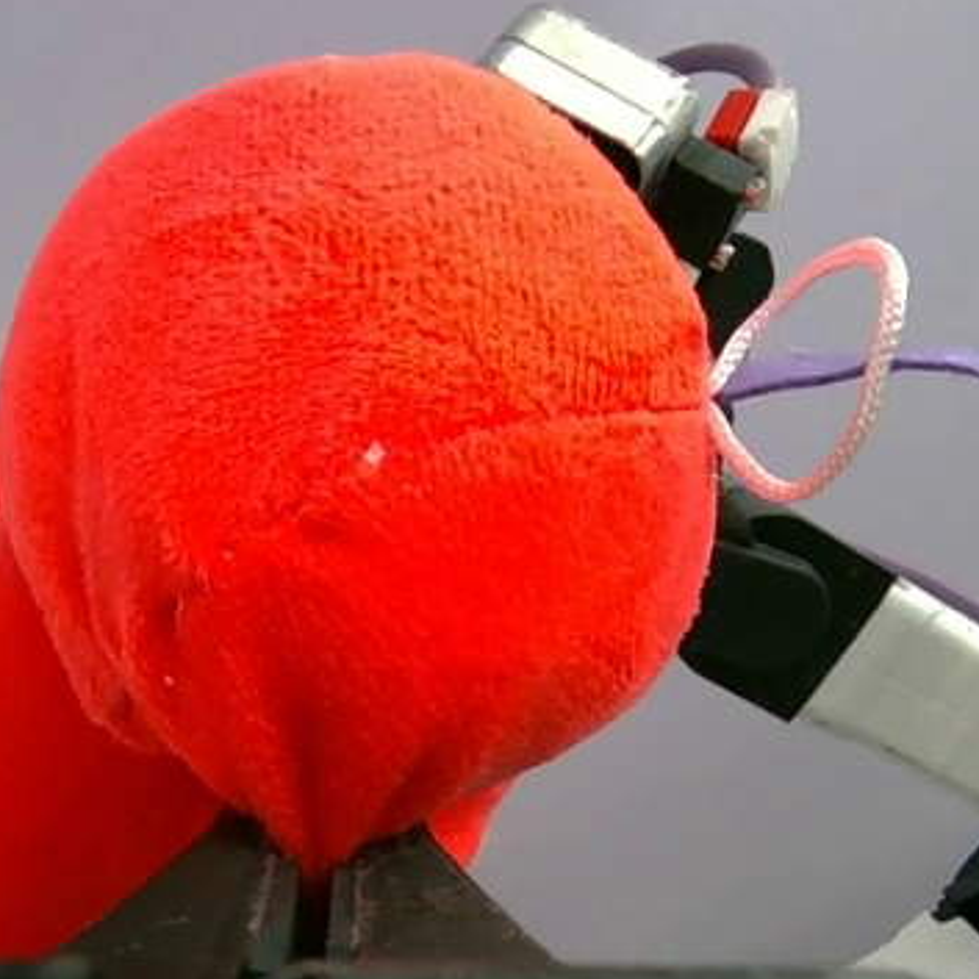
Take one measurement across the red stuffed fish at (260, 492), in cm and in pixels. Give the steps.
Physical span ≈ 7.3 cm
Edge pixels: (260, 73), (260, 819)
Span in pixels = 819 - 73 = 746 px
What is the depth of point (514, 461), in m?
0.098
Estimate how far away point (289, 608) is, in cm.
9.5
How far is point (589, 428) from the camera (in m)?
0.101
